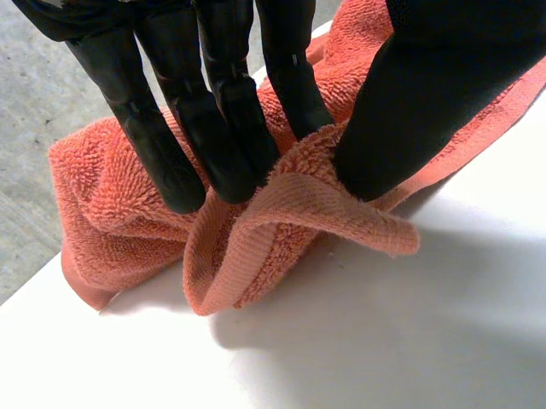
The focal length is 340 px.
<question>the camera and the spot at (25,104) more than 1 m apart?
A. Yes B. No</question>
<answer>B</answer>
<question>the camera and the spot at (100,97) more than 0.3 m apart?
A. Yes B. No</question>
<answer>A</answer>
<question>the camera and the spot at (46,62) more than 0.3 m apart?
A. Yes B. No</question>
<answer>A</answer>
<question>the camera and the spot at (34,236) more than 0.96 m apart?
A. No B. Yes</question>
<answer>A</answer>
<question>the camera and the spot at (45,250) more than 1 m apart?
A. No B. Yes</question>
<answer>A</answer>
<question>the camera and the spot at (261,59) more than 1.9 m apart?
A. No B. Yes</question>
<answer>A</answer>
